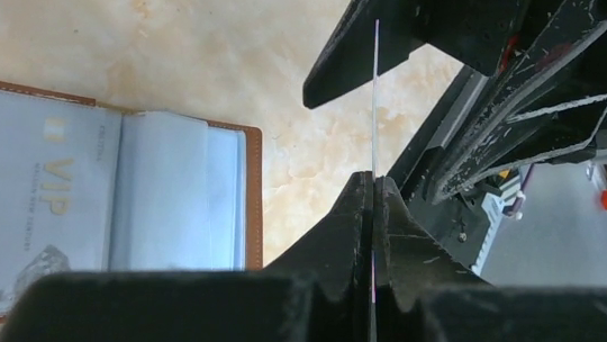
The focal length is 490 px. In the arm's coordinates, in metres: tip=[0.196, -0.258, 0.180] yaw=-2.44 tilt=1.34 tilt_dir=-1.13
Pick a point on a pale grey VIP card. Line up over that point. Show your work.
Pale grey VIP card: pixel (30, 207)
Where the gripper would land: (149, 234)
Offset right in the image ≈ -0.054 m
Offset up in the image ≈ 0.007 m
Image right, in the arm's axes = (cos(yaw), sin(yaw)) = (cos(-2.44), sin(-2.44)) = (-0.764, -0.645)
Image up, in the arm's axes = (-sin(yaw), cos(yaw)) = (0.645, -0.764)
Move = offset right · image right + offset up · image up = -0.054 · (-0.764, -0.645) + 0.007 · (0.645, -0.764) = (0.046, 0.029) m
New position = tip + move = (0.196, -0.258) + (0.046, 0.029) = (0.242, -0.229) m
Length of the move = √(0.046² + 0.029²) = 0.054 m
Lined up already (within 0.02 m)? 0.054 ≥ 0.02, so no
